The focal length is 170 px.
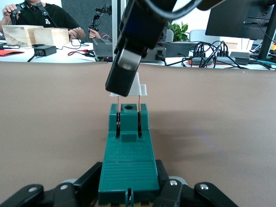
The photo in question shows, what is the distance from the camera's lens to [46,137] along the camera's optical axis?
7.99 inches

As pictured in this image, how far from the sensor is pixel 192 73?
521 millimetres

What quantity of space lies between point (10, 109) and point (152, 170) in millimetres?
258

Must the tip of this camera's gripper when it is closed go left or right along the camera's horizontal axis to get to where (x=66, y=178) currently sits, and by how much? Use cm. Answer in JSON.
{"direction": "left", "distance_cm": 5.6}

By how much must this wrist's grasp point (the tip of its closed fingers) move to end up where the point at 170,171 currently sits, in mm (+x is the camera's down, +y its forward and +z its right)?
(3, 2, 42)

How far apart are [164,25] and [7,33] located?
1.054 m

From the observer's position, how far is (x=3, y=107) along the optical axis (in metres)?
0.265

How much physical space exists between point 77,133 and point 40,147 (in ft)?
0.142

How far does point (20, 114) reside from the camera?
24.9 cm

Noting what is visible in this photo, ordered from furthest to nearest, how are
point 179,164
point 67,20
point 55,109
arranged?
1. point 67,20
2. point 55,109
3. point 179,164

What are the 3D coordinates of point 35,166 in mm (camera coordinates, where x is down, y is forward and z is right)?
(60, 164, -103)

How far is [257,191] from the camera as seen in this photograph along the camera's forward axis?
15.0 centimetres

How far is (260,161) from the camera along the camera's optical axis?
0.184 m

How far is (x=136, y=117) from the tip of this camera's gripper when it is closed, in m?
0.051

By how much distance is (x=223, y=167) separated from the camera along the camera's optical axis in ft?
0.569

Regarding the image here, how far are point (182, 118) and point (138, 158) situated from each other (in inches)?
5.72

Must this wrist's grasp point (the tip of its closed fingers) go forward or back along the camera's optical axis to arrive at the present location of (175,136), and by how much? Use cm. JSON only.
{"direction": "forward", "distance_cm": 5.5}

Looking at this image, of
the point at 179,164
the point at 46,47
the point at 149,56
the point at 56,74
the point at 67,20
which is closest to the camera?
the point at 179,164

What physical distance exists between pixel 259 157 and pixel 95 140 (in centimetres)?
19.4

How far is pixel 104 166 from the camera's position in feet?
0.420

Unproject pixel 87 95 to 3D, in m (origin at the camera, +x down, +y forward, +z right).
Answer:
(-0.020, 0.326, -0.102)

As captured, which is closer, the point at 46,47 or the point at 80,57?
the point at 80,57

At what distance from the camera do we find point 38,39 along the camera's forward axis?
2.965 ft

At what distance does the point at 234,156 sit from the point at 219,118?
8.9 centimetres

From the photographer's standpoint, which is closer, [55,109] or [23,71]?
[55,109]

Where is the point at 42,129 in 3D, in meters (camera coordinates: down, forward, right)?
(0.031, 0.219, -0.128)

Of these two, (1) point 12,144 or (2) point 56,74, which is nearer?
(1) point 12,144
